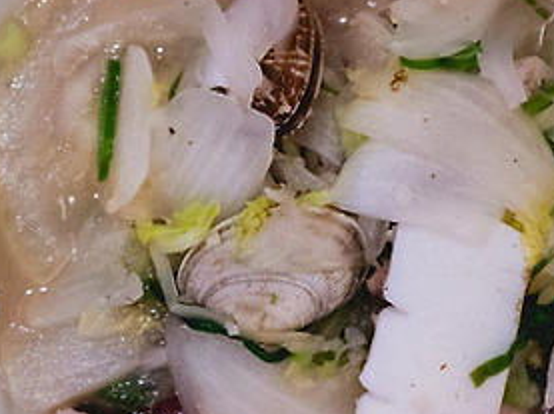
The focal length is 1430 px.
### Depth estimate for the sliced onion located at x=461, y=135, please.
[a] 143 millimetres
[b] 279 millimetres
b

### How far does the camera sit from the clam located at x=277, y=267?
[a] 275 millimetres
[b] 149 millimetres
a

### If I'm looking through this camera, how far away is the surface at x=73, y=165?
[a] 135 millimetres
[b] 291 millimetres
b

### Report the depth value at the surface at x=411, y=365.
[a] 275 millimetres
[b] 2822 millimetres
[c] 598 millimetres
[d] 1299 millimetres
a

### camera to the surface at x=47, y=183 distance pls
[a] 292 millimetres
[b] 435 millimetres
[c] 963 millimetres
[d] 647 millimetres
a

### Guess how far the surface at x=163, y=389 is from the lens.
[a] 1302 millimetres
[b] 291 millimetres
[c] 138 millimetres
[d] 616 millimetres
b

